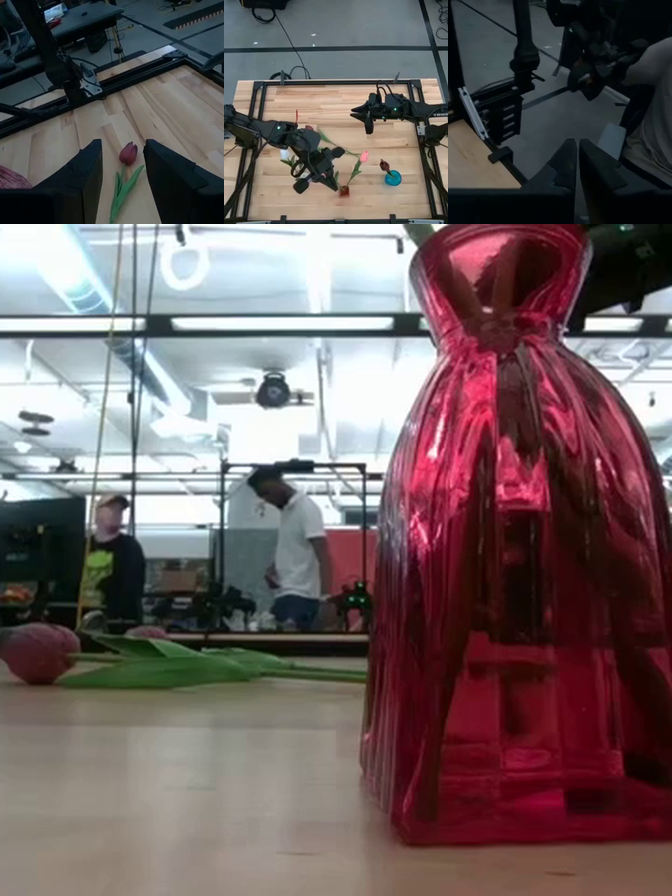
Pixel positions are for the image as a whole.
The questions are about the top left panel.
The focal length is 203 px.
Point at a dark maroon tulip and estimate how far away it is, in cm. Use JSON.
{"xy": [127, 153], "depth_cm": 39.6}
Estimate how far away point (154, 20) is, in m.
3.649
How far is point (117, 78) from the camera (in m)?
0.668
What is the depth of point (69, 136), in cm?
53.2
